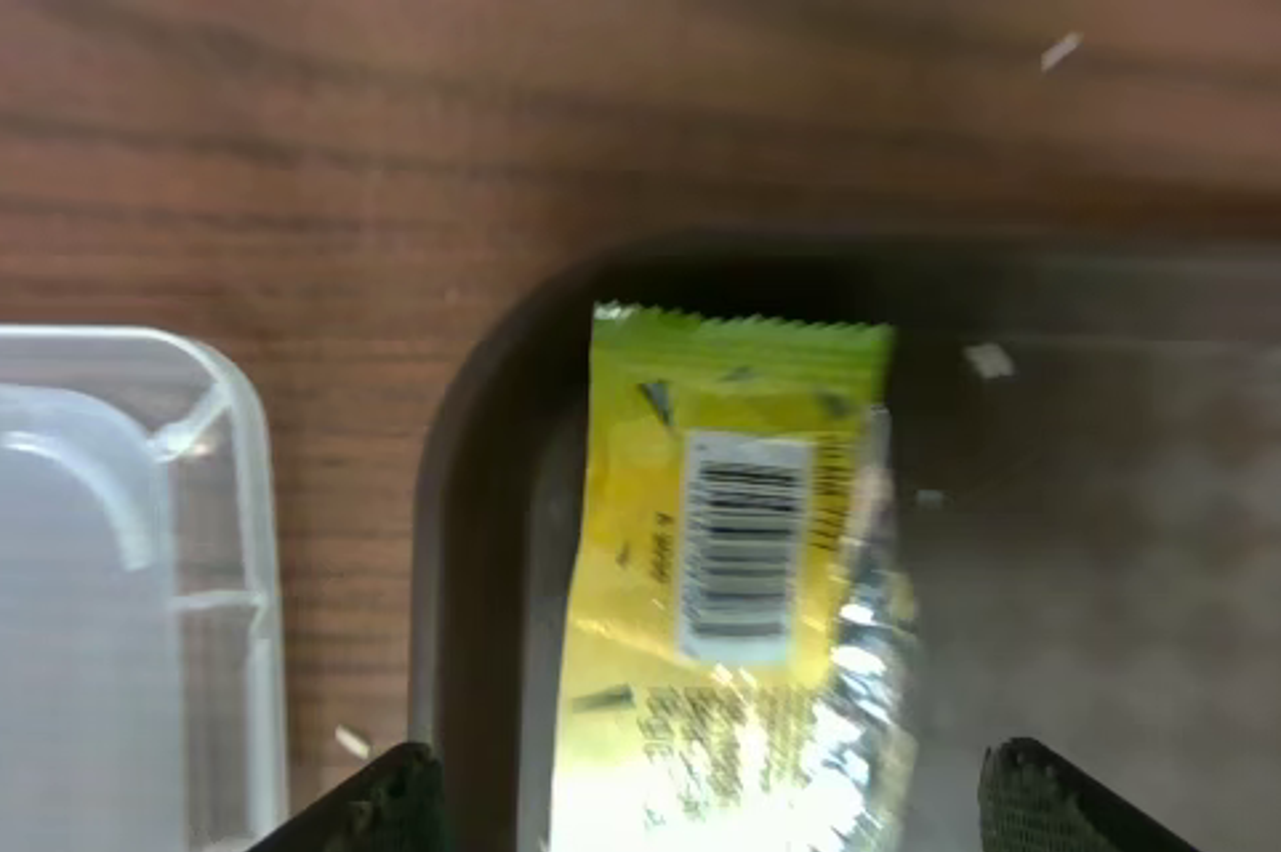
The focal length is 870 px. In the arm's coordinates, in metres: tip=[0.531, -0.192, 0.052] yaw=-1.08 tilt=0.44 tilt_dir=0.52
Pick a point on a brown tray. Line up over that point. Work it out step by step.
Brown tray: pixel (1223, 509)
Going straight down, the gripper lands at: (702, 713)
Gap right in the picture ≈ 0.089 m
Gap up in the picture ≈ 0.028 m
Picture right, in the arm's axes = (cos(yaw), sin(yaw)) = (cos(-1.08), sin(-1.08)) = (0.471, -0.882)
Picture up, in the arm's axes = (-sin(yaw), cos(yaw)) = (0.882, 0.471)
Move = gap right × picture right + gap up × picture up = 0.089 × (0.471, -0.882) + 0.028 × (0.882, 0.471) = (0.067, -0.065) m
Target = tip + move = (0.531, -0.192) + (0.067, -0.065) = (0.598, -0.257) m
Distance to move = √(0.067² + (-0.065)²) = 0.093 m
Already lined up (within 0.02 m)? 0.093 ≥ 0.02, so no
